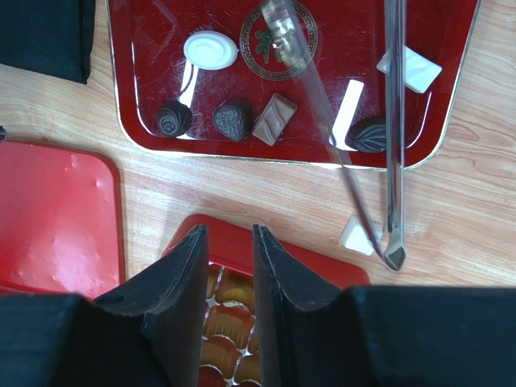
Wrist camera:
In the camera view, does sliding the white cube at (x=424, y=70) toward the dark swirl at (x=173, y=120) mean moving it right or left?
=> left
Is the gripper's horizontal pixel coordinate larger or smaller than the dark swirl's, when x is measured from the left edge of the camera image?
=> larger
